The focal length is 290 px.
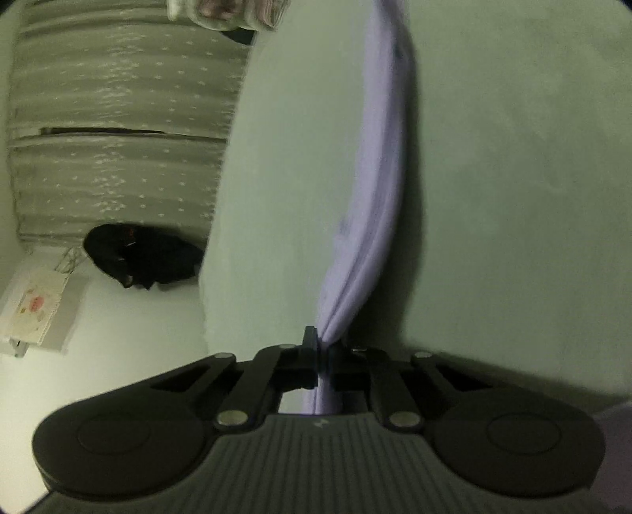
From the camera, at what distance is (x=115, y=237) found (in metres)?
2.051

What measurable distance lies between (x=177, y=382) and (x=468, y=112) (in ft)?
0.513

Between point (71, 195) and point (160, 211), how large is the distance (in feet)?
3.056

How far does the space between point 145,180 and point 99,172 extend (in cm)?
44.4

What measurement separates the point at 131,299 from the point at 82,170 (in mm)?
1210

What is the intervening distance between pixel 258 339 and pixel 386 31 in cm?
41.0

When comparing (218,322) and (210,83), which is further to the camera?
(210,83)

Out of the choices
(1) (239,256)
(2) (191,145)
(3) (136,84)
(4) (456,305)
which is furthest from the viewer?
(2) (191,145)

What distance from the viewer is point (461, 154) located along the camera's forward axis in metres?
0.116

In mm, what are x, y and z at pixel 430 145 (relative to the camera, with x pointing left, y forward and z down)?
(-57, 135, -61)

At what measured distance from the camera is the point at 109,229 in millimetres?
2062

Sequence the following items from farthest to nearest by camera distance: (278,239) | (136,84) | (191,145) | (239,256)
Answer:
(191,145), (136,84), (239,256), (278,239)

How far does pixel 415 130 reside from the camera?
0.129 m

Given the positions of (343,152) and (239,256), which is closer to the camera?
(343,152)

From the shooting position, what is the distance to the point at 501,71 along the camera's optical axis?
0.089 m

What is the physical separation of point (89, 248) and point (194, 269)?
3.517 ft

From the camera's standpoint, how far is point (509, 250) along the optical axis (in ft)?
0.313

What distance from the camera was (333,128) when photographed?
212 mm

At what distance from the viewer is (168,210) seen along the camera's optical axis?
7.603 ft

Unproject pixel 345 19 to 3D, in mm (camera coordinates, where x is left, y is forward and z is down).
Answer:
(-26, 213, -240)

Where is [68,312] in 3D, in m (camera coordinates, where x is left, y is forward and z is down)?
(2.068, 1.737, 0.403)

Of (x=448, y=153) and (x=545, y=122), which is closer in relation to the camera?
(x=545, y=122)

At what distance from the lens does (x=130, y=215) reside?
2.211m
